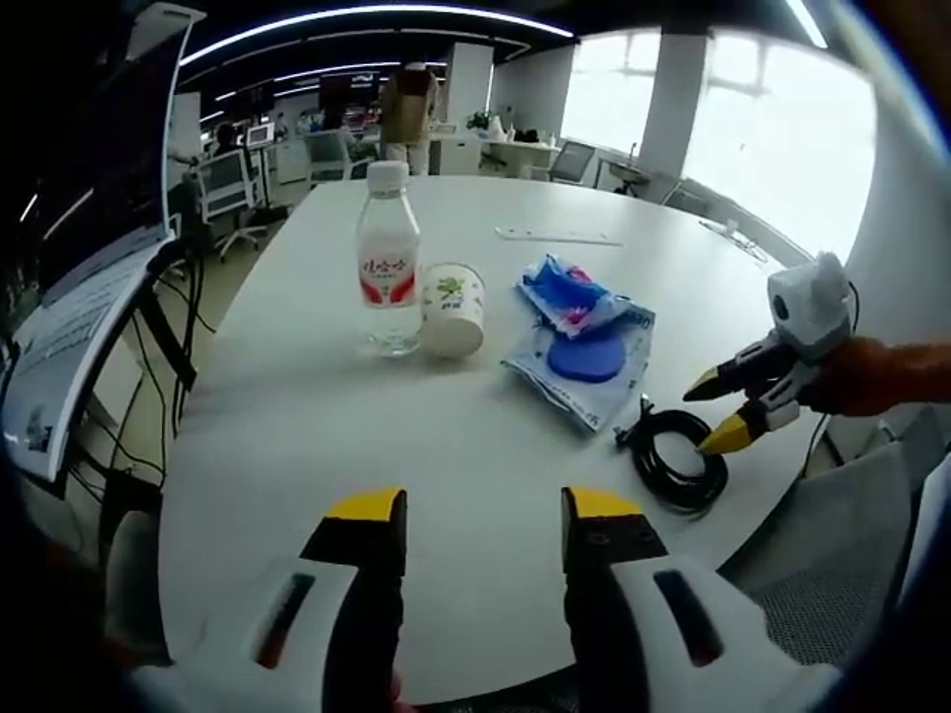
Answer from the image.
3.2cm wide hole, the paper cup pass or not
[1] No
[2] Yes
[1]
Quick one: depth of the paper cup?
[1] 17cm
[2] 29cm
[2]
